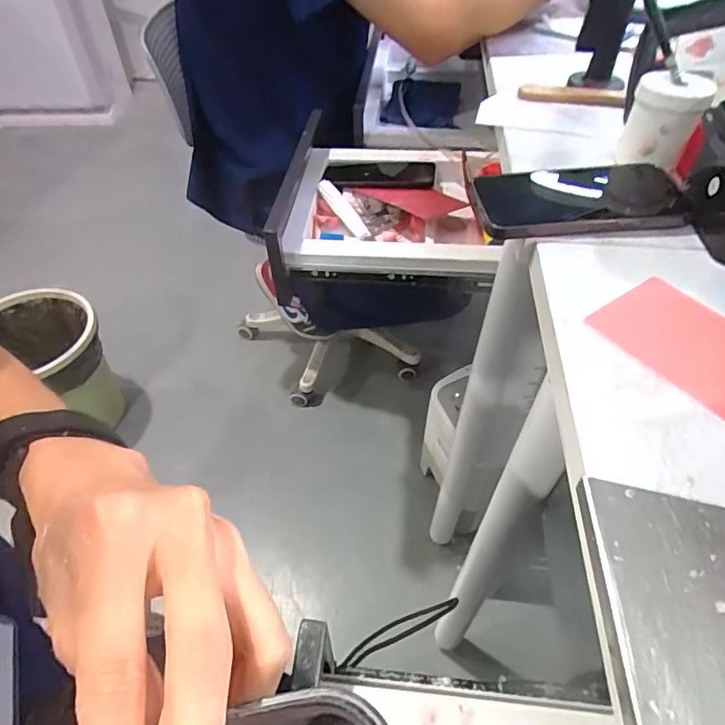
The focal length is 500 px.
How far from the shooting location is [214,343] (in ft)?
5.105

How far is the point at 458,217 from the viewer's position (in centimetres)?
66.2

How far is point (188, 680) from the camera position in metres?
0.134

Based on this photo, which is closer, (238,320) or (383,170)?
(383,170)

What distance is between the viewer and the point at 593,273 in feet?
1.148

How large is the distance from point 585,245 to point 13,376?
0.399 metres

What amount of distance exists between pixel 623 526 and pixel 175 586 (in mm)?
193

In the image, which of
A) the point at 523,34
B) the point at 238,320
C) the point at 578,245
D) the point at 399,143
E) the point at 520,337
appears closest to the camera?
the point at 578,245

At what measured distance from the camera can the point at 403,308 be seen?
1050 millimetres

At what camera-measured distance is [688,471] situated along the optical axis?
0.815 feet

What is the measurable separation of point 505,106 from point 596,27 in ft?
0.382

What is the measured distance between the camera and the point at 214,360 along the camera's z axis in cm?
152.0

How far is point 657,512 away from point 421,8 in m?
0.717

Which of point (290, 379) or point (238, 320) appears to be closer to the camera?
point (290, 379)

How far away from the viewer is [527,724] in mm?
289

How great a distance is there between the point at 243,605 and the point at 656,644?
16.2 cm

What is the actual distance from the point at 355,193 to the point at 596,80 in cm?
31.7

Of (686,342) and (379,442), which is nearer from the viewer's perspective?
(686,342)

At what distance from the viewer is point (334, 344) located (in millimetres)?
1398

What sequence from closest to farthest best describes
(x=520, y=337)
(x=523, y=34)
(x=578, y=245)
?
(x=578, y=245), (x=520, y=337), (x=523, y=34)

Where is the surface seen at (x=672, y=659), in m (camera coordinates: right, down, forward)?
(0.120, 0.115, 0.192)

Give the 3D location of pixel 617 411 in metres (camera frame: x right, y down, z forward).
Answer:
(0.138, 0.027, 0.269)

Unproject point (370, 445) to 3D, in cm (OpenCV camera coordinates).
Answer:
(2.0, 20.8, 124.4)
